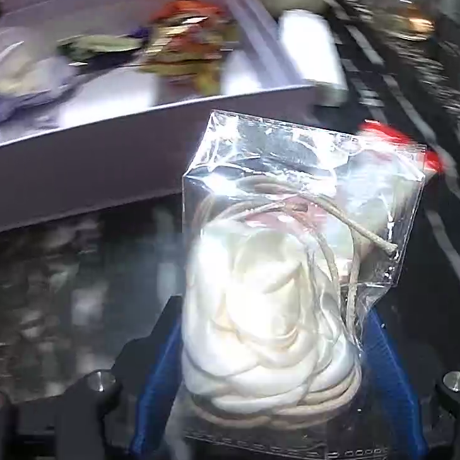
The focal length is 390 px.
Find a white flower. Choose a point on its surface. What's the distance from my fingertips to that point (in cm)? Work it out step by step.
Where the fingertips would meet: at (274, 306), depth ≈ 13.1 cm
White flower: at (267, 352), depth ≈ 9.1 cm
Ahead = object depth - fingertip depth = 9.1 - 13.1 = -4.0 cm
Right of the fingertips ≈ -0.1 cm
Down from the fingertips ≈ 0.2 cm
Straight-line distance = sqrt(ahead^2 + right^2 + down^2) = sqrt((-4.0)^2 + (-0.1)^2 + 0.2^2) = 4.0 cm
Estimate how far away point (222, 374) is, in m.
0.09
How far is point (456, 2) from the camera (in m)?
0.45
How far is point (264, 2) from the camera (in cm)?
34.3
